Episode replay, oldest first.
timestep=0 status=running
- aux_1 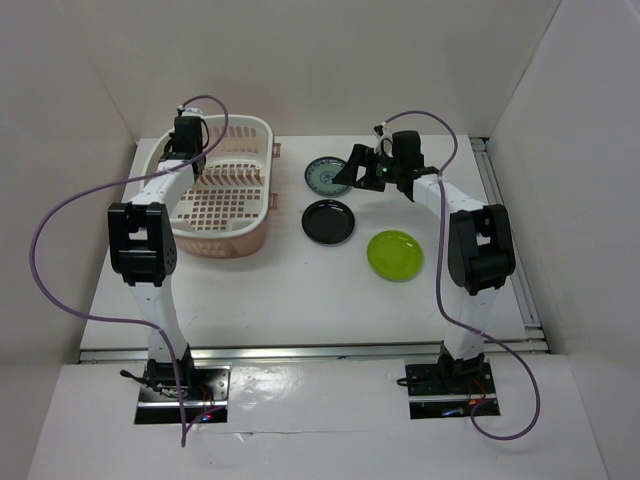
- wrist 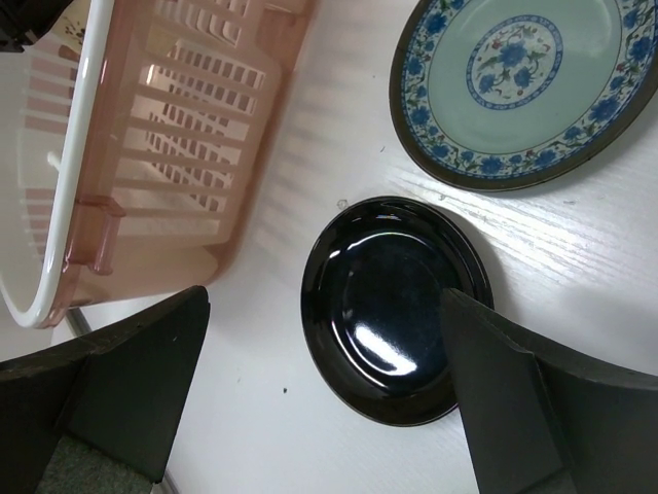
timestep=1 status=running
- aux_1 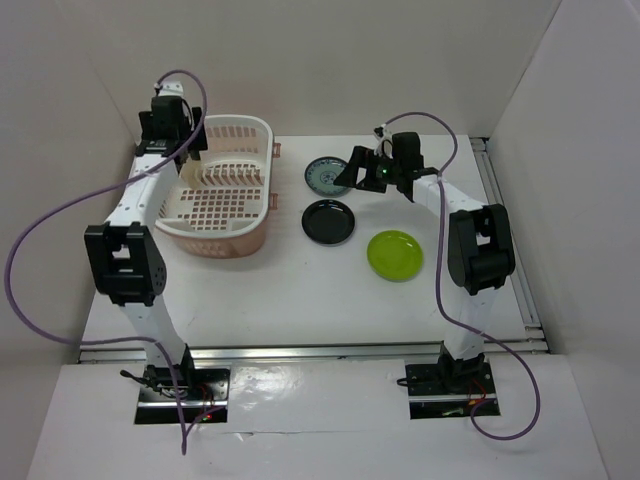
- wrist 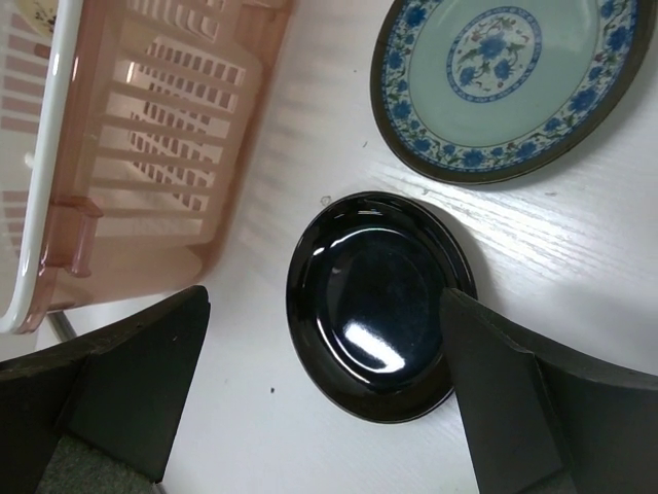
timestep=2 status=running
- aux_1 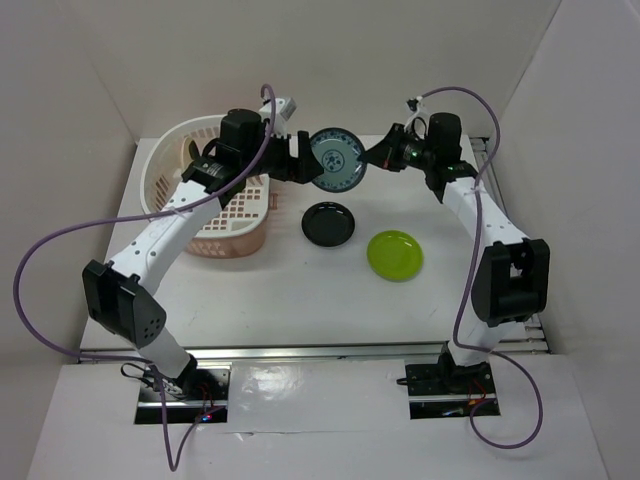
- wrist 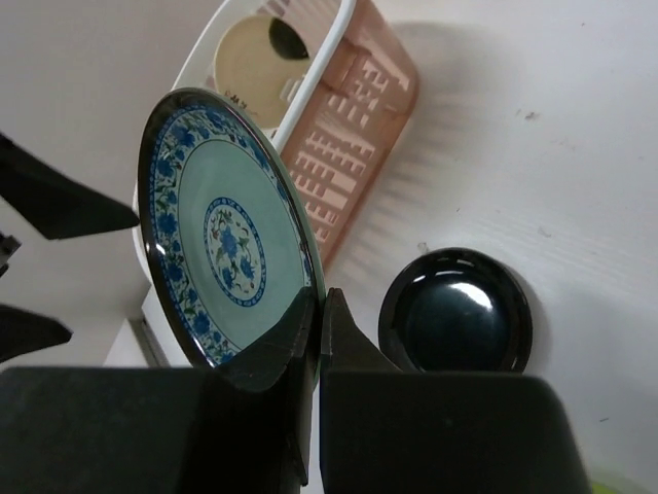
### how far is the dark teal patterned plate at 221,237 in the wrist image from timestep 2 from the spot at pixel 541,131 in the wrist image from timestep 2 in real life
approximately 0.325 meters

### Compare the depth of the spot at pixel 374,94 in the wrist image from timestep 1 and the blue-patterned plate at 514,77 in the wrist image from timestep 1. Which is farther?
the spot at pixel 374,94 in the wrist image from timestep 1

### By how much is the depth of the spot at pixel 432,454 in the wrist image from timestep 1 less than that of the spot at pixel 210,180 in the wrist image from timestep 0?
0.085 meters

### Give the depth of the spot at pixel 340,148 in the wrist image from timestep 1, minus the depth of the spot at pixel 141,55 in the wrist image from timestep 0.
0.057 meters

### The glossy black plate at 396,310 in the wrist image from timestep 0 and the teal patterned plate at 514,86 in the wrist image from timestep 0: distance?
approximately 0.155 meters

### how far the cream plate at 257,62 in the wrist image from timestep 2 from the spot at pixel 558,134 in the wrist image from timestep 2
approximately 0.409 meters

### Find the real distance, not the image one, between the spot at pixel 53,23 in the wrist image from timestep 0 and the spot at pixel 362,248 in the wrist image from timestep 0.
approximately 0.356 meters

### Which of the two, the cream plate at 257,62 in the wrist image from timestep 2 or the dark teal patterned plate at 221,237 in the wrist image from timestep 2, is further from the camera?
the cream plate

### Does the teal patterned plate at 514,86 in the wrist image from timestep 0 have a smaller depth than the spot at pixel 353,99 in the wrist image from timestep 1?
yes

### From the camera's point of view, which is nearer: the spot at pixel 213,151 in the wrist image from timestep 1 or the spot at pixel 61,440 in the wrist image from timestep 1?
the spot at pixel 61,440 in the wrist image from timestep 1

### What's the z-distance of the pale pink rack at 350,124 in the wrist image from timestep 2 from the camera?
approximately 0.421 meters

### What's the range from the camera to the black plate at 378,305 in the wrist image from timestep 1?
approximately 0.272 meters

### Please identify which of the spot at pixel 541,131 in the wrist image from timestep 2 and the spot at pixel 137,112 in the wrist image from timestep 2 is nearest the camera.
the spot at pixel 541,131 in the wrist image from timestep 2

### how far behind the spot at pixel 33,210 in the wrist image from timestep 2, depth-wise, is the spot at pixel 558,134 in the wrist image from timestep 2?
approximately 0.127 meters

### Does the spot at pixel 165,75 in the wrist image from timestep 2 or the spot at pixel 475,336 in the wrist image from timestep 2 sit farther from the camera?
the spot at pixel 165,75 in the wrist image from timestep 2

